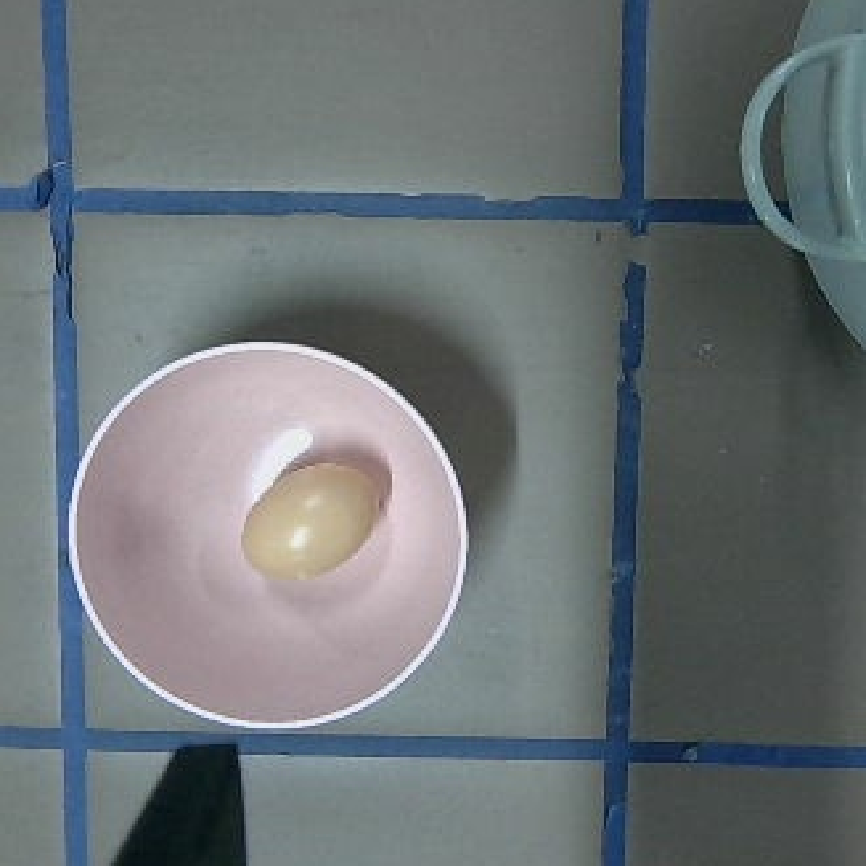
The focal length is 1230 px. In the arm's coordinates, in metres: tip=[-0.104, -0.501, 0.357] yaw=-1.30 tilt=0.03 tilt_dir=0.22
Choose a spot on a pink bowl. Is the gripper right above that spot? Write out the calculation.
Pink bowl: at (244, 650)
Where the gripper would land: (548, 396)
Error right in the picture: about -0.127 m
Error up in the picture: about -0.099 m
Picture right, in the arm's axes = (cos(yaw), sin(yaw)) = (cos(-1.30), sin(-1.30)) = (0.267, -0.964)
Picture up, in the arm's axes = (-sin(yaw), cos(yaw)) = (0.964, 0.267)
Move = error right * picture right + error up * picture up = -0.127 * (0.267, -0.964) + (-0.099) * (0.964, 0.267) = (-0.129, 0.096) m
New position = tip + move = (-0.104, -0.501) + (-0.129, 0.096) = (-0.233, -0.405) m
Length of the move = sqrt((-0.129)^2 + 0.096^2) = 0.161 m
Lined up (within 0.02 m)? 0.161 >= 0.02, so no
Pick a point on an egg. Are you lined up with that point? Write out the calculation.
Egg: at (308, 525)
Where the gripper would land: (548, 396)
Error right in the picture: about -0.096 m
Error up in the picture: about -0.044 m
Picture right, in the arm's axes = (cos(yaw), sin(yaw)) = (cos(-1.30), sin(-1.30)) = (0.267, -0.964)
Picture up, in the arm's axes = (-sin(yaw), cos(yaw)) = (0.964, 0.267)
Move = error right * picture right + error up * picture up = -0.096 * (0.267, -0.964) + (-0.044) * (0.964, 0.267) = (-0.068, 0.081) m
New position = tip + move = (-0.104, -0.501) + (-0.068, 0.081) = (-0.172, -0.420) m
Length of the move = sqrt((-0.068)^2 + 0.081^2) = 0.106 m
Lined up (within 0.02 m)? 0.106 >= 0.02, so no
